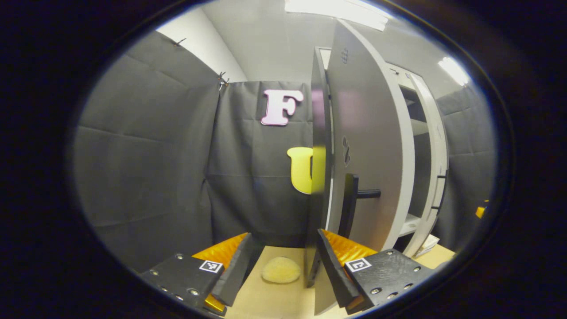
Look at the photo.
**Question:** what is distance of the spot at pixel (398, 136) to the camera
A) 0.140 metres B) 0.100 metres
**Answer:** B) 0.100 metres

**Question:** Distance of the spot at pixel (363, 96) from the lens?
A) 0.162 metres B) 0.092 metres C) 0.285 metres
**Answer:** A) 0.162 metres

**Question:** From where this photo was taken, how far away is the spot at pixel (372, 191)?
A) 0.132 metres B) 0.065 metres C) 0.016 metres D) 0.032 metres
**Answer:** A) 0.132 metres

